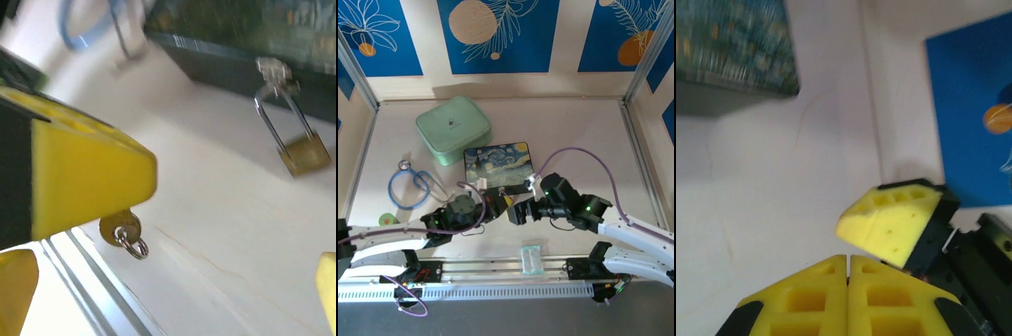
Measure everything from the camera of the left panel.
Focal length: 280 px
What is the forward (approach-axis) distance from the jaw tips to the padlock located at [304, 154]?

116 millimetres

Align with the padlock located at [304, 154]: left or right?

Right

